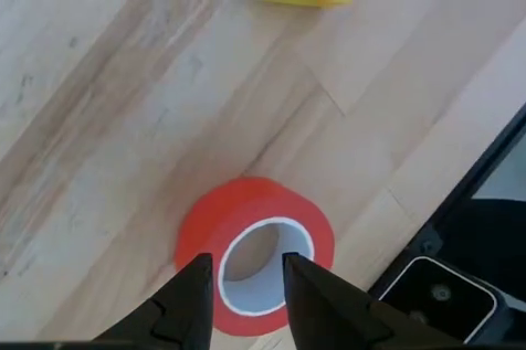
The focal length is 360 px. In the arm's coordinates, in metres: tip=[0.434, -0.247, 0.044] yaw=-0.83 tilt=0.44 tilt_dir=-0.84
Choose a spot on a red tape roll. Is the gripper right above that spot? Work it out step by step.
Red tape roll: at (251, 203)
Where the gripper would land: (213, 233)
Offset right in the picture ≈ 0.014 m
Offset up in the picture ≈ 0.010 m
Picture right, in the arm's axes = (cos(yaw), sin(yaw)) = (cos(-0.83), sin(-0.83)) = (0.675, -0.738)
Picture up, in the arm's axes = (-sin(yaw), cos(yaw)) = (0.738, 0.675)
Move = offset right * picture right + offset up * picture up = 0.014 * (0.675, -0.738) + 0.010 * (0.738, 0.675) = (0.017, -0.004) m
Goal = tip + move = (0.434, -0.247) + (0.017, -0.004) = (0.451, -0.251) m
Distance to move = sqrt(0.017^2 + (-0.004)^2) = 0.017 m
Lined up (within 0.02 m)? 0.017 < 0.02, so yes
